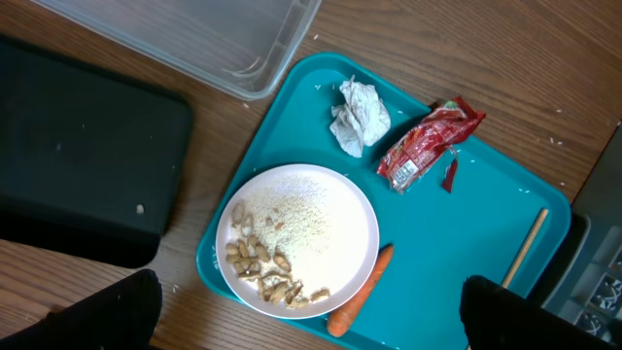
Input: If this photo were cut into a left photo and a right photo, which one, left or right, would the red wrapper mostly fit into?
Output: right
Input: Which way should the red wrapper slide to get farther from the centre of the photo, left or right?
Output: right
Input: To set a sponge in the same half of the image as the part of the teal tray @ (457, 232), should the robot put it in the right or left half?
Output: right
